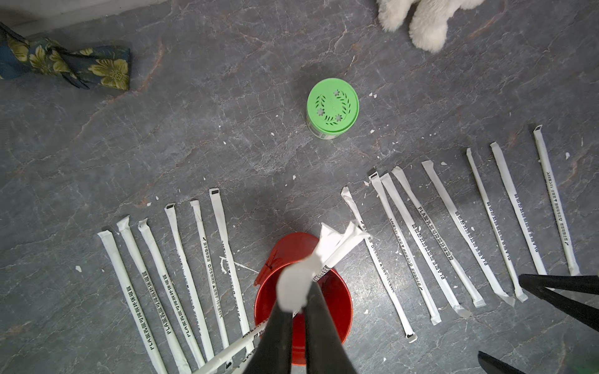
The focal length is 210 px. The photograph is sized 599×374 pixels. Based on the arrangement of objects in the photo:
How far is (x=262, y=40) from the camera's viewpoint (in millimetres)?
319

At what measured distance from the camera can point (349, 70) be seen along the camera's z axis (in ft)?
1.061

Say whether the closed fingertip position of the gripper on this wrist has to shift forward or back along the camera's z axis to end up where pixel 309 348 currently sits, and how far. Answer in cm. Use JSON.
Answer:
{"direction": "back", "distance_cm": 3.0}

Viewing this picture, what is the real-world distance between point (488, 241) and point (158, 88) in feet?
1.793

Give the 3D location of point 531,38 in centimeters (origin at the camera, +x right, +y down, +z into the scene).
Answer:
(37.4, -21.2, 33.7)

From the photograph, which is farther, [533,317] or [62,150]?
[533,317]

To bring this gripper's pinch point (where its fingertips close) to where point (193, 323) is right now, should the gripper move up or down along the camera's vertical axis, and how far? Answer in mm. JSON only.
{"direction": "down", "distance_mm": 147}

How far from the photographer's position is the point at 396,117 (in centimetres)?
32.4

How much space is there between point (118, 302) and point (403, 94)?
512 mm

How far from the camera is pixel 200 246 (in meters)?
0.308

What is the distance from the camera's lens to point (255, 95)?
0.317m

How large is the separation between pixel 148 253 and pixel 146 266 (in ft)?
0.057

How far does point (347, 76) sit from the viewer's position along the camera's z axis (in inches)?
12.71

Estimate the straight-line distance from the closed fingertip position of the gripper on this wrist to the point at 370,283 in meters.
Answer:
0.263

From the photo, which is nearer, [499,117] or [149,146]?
[149,146]

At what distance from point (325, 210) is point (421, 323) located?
0.217 m

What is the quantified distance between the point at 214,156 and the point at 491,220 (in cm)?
43.0

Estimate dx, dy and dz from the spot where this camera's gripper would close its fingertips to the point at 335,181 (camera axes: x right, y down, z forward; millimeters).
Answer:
(55, -47, 222)

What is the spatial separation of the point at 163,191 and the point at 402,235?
0.361m

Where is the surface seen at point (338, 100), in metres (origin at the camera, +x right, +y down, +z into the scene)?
(0.051, -0.095, 0.270)

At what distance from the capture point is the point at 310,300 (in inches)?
3.25

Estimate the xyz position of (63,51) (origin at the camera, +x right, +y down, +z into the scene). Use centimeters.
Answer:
(-31.3, -15.8, 27.8)

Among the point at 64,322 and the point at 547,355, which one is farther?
the point at 547,355

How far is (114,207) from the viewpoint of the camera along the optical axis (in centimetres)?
30.5

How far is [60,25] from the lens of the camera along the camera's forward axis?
0.310 m
